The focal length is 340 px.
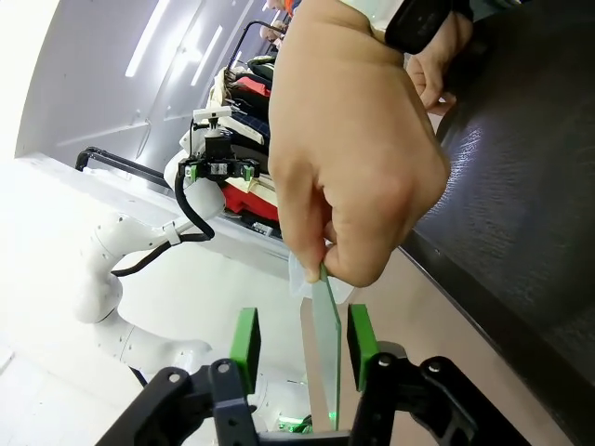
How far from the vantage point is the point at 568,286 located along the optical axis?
0.496ft

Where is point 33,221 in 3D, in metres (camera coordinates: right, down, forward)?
(-1.662, -0.052, 1.647)

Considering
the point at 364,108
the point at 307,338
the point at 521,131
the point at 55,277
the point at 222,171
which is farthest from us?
the point at 55,277

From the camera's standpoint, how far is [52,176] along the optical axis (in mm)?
1647

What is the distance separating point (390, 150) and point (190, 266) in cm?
184.0

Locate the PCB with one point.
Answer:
(323, 357)

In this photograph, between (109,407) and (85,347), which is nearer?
(85,347)

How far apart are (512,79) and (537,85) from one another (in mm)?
41

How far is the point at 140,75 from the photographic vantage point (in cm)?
305.6

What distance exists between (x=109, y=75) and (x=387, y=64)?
10.222 ft

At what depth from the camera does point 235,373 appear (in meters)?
0.098

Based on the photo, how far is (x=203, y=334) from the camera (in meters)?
1.882

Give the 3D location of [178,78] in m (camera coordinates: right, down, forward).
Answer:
(-1.684, -2.126, 4.178)

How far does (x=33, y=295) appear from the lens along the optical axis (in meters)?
1.836

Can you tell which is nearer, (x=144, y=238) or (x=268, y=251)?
(x=144, y=238)

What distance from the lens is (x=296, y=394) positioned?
2.806 ft

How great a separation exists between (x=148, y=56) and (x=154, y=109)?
955mm

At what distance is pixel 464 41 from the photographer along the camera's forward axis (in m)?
0.297
